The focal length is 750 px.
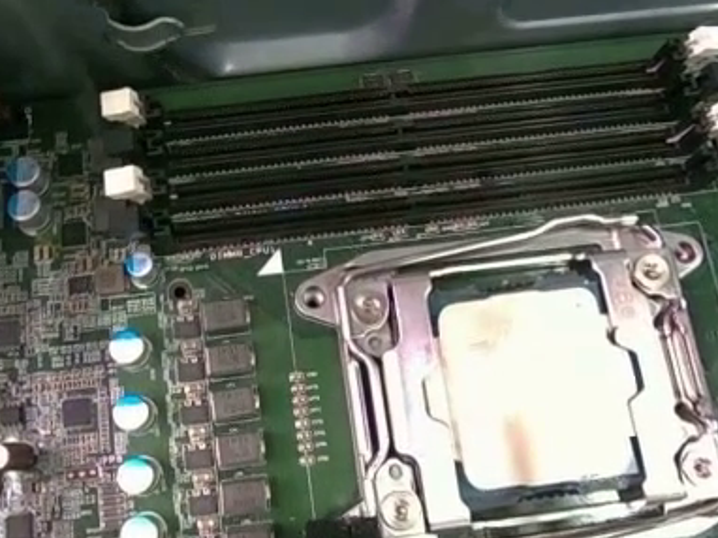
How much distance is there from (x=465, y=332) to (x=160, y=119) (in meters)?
0.09

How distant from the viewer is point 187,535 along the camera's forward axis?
165 millimetres

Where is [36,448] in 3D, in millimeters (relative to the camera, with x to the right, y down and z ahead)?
(-74, 42, 167)

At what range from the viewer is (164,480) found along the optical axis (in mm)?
168

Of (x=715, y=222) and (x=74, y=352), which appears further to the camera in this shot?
(x=715, y=222)

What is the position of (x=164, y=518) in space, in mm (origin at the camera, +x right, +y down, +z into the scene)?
(-44, 56, 165)

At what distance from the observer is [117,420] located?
0.16 meters

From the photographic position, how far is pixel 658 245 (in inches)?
7.44

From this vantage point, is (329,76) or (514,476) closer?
(514,476)

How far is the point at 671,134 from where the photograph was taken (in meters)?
0.20

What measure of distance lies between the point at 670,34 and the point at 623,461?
0.386ft

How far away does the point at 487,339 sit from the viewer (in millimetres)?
175

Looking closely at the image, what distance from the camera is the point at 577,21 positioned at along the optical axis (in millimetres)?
201

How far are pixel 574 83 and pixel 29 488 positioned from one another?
16.8cm

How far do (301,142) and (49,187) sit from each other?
0.213 ft

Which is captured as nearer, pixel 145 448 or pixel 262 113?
pixel 145 448

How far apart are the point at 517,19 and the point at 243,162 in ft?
0.27

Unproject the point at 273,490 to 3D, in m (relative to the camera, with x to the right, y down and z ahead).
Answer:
(-0.020, 0.050, 0.169)

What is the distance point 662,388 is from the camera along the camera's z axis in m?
0.18

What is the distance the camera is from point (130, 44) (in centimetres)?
17.6

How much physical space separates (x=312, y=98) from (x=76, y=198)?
66 millimetres
